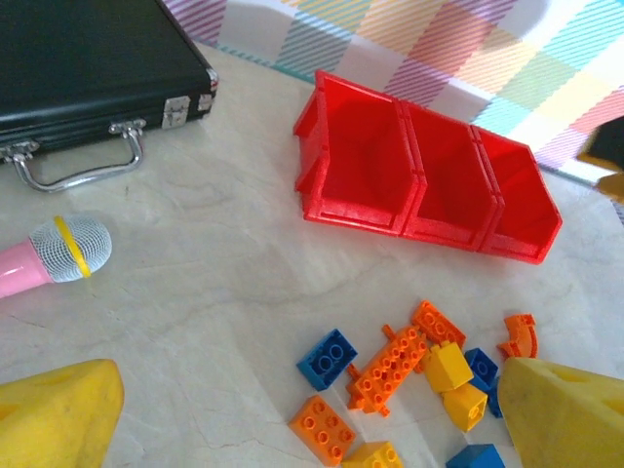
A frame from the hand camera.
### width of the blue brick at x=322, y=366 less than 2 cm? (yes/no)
No.

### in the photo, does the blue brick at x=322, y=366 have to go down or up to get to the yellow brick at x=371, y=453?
Down.

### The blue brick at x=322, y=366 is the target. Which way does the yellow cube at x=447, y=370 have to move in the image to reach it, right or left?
Left.

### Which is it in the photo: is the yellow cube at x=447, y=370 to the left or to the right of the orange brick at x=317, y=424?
Right.

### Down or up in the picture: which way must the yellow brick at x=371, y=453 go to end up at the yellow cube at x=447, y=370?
Up.

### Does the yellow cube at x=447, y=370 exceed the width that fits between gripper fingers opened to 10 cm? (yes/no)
No.

